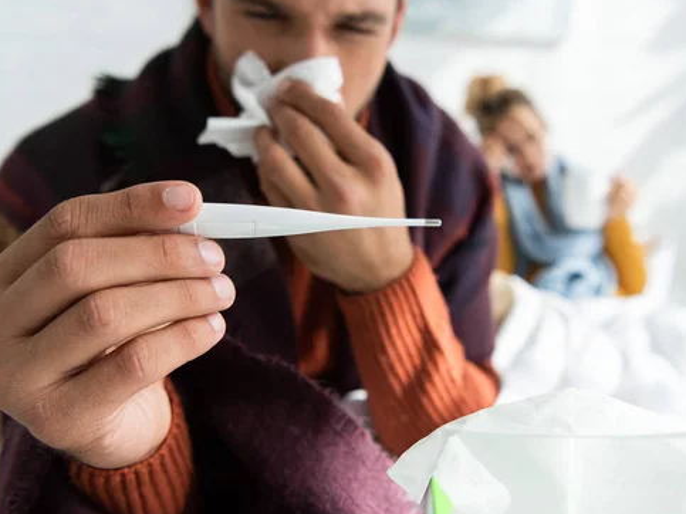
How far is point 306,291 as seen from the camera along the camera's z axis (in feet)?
1.91

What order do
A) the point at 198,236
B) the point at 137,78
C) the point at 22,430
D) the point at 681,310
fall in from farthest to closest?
the point at 681,310, the point at 137,78, the point at 22,430, the point at 198,236

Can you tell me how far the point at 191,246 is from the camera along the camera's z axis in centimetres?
28

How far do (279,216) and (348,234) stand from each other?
0.18 metres

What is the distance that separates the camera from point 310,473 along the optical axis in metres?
0.41

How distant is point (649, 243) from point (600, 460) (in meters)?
1.24

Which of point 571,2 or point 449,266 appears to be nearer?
point 449,266

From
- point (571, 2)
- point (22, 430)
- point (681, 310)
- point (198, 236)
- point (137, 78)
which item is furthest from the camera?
point (571, 2)

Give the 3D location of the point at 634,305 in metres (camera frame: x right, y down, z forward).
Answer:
(0.55, 0.09, 0.99)

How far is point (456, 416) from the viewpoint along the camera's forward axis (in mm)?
458

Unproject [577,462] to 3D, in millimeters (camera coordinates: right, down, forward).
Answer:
(123, 107, 277)

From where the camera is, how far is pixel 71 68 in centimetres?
103

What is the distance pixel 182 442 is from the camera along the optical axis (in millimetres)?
418

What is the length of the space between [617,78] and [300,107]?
1146 millimetres

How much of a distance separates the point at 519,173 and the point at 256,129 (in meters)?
0.92

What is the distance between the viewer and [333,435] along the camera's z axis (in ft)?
1.37

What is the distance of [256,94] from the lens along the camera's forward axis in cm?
50

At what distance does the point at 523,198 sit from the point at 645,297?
339 mm

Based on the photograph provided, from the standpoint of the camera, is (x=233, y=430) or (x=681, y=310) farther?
(x=681, y=310)

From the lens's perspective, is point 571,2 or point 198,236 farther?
point 571,2

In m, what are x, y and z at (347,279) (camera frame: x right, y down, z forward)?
(0.00, 0.02, 0.49)

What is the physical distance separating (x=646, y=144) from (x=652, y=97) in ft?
0.38

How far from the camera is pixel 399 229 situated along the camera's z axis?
1.55 feet
